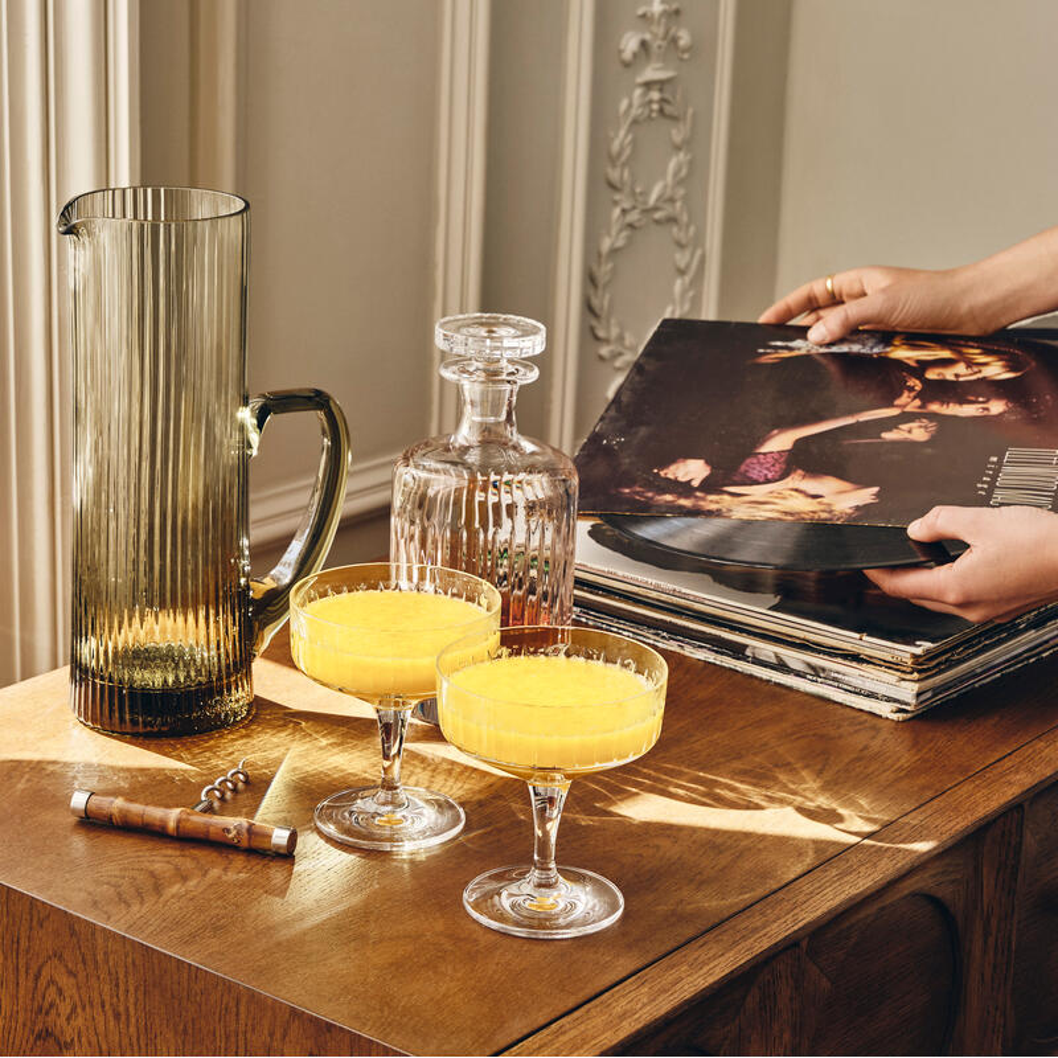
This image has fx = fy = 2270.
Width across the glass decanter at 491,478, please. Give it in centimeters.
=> Roughly 10.3 centimeters
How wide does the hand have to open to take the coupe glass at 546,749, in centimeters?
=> Roughly 9.3 centimeters
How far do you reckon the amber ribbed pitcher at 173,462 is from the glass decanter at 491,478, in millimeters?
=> Roughly 178 millimeters
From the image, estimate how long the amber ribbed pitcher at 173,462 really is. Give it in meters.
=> Roughly 0.289 meters
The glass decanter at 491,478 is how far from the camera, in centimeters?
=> Roughly 126.3 centimeters
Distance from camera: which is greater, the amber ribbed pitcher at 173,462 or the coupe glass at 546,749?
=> The amber ribbed pitcher
